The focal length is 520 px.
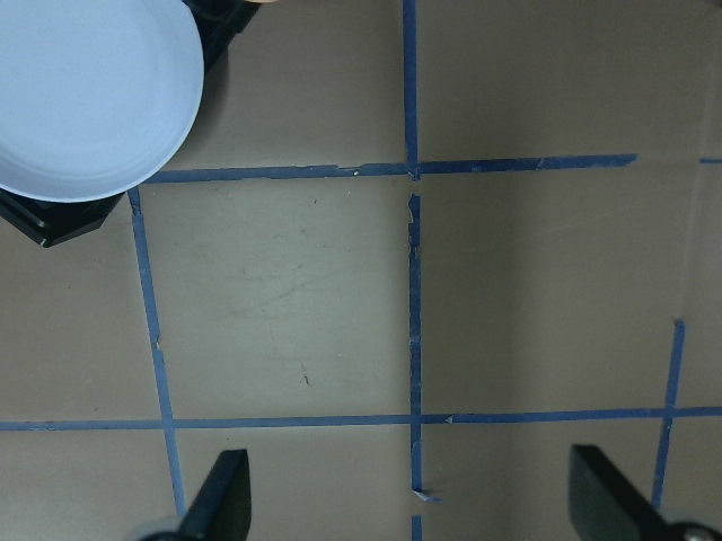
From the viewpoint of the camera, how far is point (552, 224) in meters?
0.446

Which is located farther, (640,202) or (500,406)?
(500,406)

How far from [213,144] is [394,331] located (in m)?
0.225

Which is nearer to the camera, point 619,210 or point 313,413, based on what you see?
point 619,210

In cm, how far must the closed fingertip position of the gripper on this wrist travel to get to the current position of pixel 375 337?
31.9

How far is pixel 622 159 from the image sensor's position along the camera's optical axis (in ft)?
1.407

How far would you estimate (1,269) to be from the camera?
0.467 metres

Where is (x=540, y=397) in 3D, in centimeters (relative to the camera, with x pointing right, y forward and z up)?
(16.7, 49.3, -11.8)

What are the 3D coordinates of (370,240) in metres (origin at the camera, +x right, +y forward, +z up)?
(0.006, 0.454, 0.028)

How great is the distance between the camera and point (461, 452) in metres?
0.512

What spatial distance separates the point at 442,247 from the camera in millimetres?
454

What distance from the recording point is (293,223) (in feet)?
1.480

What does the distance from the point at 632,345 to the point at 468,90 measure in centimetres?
27.2

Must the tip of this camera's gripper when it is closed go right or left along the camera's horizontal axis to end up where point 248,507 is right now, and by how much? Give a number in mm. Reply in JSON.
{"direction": "left", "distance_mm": 45}

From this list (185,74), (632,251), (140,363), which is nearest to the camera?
(185,74)

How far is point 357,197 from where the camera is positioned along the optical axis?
44.4 centimetres

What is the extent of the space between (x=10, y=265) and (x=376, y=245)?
1.072 ft

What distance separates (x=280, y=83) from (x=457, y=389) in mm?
313

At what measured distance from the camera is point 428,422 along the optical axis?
50.3 centimetres

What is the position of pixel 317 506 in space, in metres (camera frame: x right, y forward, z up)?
(-0.047, 0.532, -0.238)

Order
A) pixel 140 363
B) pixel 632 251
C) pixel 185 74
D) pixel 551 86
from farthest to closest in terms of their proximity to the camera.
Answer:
pixel 140 363 > pixel 632 251 > pixel 551 86 > pixel 185 74

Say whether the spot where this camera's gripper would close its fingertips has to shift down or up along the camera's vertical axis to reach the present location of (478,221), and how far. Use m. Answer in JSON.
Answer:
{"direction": "up", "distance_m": 0.101}

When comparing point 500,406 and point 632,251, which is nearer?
point 632,251

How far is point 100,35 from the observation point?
398 mm

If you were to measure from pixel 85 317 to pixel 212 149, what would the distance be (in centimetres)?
19.8

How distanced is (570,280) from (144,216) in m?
0.375

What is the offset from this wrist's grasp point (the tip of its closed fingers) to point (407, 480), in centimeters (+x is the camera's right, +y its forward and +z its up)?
(3.1, 36.1, -15.0)
